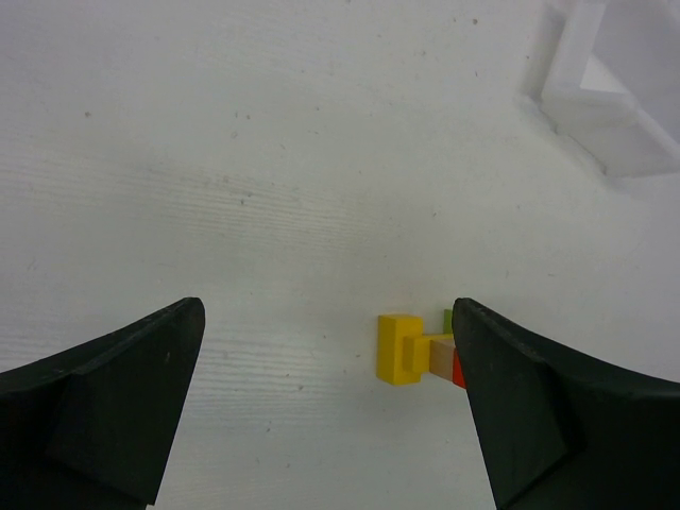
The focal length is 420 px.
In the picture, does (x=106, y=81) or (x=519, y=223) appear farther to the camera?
(x=519, y=223)

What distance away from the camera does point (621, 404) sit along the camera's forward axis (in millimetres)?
60

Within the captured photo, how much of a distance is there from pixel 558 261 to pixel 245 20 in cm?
37.3

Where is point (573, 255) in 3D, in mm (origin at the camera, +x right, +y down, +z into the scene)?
(248, -3, 450)

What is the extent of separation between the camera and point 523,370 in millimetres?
92

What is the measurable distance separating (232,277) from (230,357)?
0.054 meters

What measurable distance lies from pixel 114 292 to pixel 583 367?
24.9 centimetres

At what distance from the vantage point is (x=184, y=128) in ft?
0.867

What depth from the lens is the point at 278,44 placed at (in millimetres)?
292

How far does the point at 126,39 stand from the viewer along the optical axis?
249mm

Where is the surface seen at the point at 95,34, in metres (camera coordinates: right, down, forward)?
(-0.149, -0.132, 0.242)

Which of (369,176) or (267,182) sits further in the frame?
(369,176)

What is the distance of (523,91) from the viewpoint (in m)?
0.405

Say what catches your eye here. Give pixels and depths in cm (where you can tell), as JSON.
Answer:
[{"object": "tower", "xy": [414, 350], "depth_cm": 30.3}, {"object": "clear plastic tray", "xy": [610, 96]}]

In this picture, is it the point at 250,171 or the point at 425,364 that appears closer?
the point at 250,171

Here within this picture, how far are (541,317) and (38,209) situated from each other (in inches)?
17.03

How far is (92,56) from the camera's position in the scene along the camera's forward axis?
9.49 inches

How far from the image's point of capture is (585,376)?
76 mm
